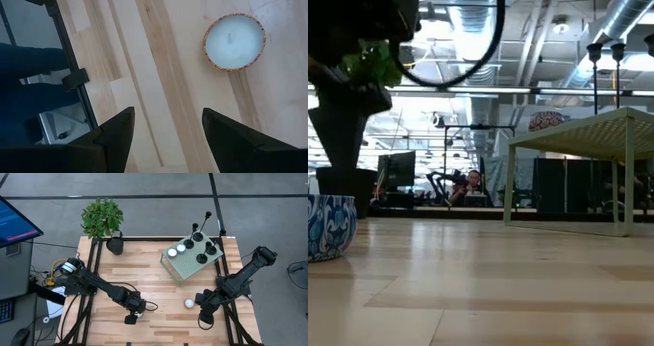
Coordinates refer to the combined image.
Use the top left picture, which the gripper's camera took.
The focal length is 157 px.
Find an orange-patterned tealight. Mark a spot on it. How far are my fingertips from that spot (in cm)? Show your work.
Where the fingertips would meet: at (169, 114), depth ≈ 10.9 cm
Orange-patterned tealight: at (235, 42), depth ≈ 17.1 cm
Ahead = object depth − fingertip depth = 17.1 − 10.9 = 6.2 cm
Right of the fingertips ≈ 7.8 cm
Down from the fingertips ≈ -6.8 cm
Straight-line distance = √(ahead² + right² + down²) = √(6.2² + 7.8² + (-6.8)²) = 12.1 cm
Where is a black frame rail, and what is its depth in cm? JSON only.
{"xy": [72, 72], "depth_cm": 28.7}
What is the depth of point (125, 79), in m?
0.26
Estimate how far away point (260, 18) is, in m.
0.18
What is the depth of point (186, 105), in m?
0.23
